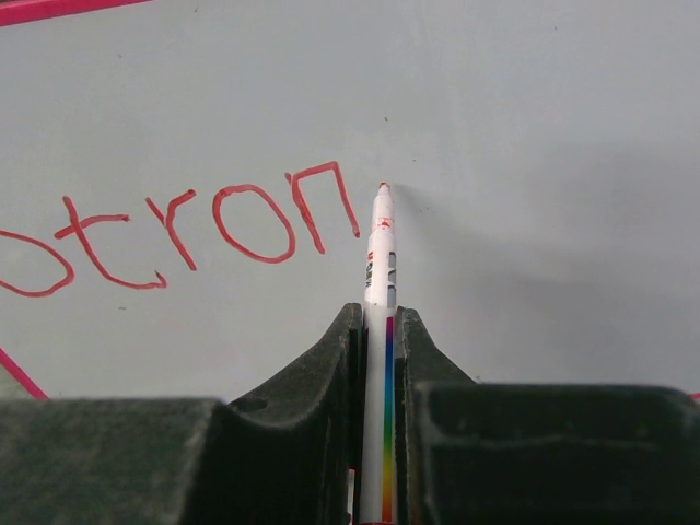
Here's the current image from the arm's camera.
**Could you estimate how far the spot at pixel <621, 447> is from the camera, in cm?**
It's 3.0 cm away.

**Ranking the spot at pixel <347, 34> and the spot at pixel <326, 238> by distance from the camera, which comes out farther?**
Farther: the spot at pixel <326, 238>

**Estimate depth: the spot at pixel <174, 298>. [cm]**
That's 23.6 cm.

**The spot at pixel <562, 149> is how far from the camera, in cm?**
Depth: 19.5 cm.

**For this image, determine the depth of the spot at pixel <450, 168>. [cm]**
About 20.0 cm from the camera.

